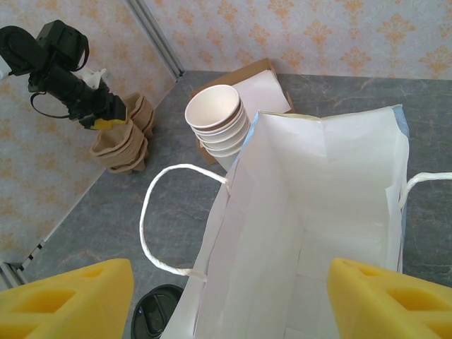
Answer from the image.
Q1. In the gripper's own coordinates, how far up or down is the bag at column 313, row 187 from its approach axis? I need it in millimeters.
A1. The up/down offset of the bag at column 313, row 187 from the tool axis, in the gripper frame, is 80 mm down.

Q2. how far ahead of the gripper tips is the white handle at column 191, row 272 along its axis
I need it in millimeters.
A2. 52 mm along the approach axis.

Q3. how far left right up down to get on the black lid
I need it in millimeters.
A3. Move 94 mm left and 239 mm down to align with the black lid.

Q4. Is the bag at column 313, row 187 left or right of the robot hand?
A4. Right.

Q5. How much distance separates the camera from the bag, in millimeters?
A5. Close to 302 mm.

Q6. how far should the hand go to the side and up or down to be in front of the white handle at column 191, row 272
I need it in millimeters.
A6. Jog 23 mm left and 56 mm down.

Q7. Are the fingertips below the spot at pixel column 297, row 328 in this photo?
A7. No.

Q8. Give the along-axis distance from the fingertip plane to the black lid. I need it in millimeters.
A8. 164 mm more.

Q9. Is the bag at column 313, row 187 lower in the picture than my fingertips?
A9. No.

